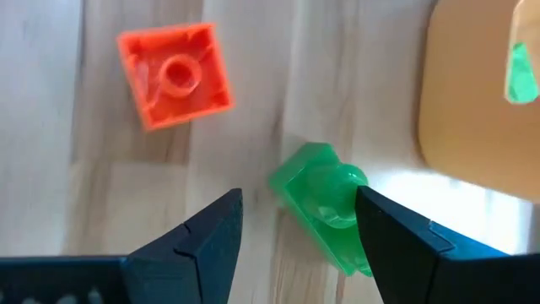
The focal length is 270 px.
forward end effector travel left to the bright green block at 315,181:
0.8 centimeters
